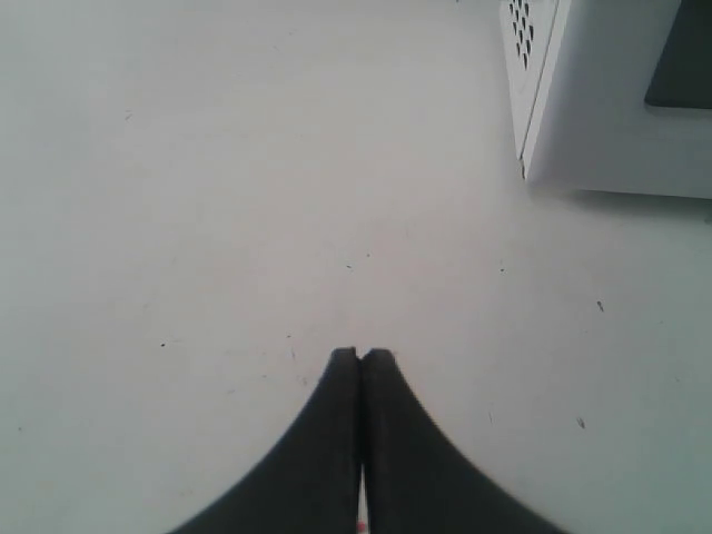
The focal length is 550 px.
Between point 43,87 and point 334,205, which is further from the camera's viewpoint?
point 43,87

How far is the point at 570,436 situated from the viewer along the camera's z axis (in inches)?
9.63

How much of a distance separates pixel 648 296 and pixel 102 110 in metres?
0.431

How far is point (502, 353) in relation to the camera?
27.8cm

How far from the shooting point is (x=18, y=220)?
1.188ft

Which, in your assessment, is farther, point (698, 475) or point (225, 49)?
point (225, 49)

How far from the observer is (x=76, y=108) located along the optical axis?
0.470m

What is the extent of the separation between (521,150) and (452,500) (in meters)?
0.332

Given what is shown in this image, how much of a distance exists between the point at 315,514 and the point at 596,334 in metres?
0.259

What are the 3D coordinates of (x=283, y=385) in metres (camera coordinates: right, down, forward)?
(-0.034, 0.070, 0.266)

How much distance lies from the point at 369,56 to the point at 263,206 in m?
0.235

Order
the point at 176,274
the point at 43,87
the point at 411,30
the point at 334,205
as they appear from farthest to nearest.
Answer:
the point at 411,30 > the point at 43,87 > the point at 334,205 > the point at 176,274

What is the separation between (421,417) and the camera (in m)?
0.088

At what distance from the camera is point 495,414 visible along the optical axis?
0.831ft

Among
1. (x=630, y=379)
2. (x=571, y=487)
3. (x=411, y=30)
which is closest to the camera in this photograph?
(x=571, y=487)

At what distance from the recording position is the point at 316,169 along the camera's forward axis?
39.9cm

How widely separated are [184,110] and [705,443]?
42.1cm

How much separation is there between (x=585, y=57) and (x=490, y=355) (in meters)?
0.155

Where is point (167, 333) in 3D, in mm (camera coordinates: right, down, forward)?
(-99, 48, 292)

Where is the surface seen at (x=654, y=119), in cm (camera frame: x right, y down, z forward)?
(16.3, -6.7, 30.0)

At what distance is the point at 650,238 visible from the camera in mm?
336

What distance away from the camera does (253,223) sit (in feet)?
1.171

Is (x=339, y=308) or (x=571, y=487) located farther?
(x=339, y=308)
